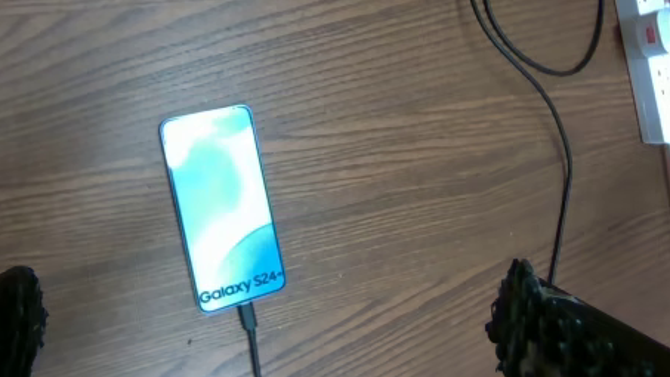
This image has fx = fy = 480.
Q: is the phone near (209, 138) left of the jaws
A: yep
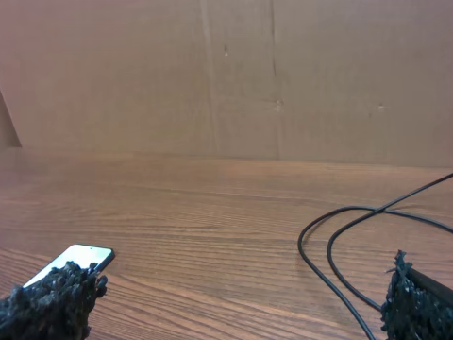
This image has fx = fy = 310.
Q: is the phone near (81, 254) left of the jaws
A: yep
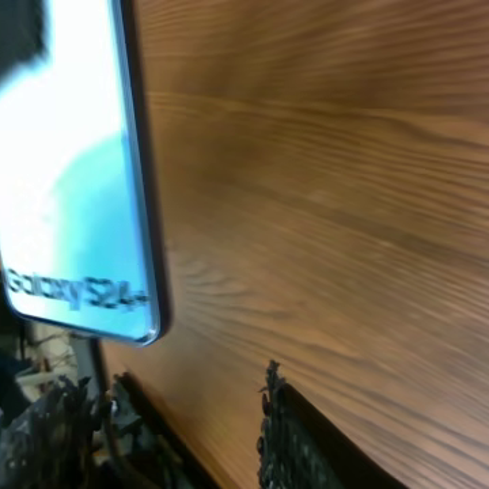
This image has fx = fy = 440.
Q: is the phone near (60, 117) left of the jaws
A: yep
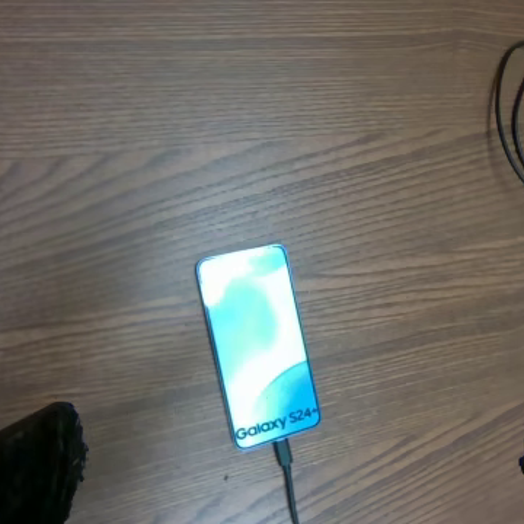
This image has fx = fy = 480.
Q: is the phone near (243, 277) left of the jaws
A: yep
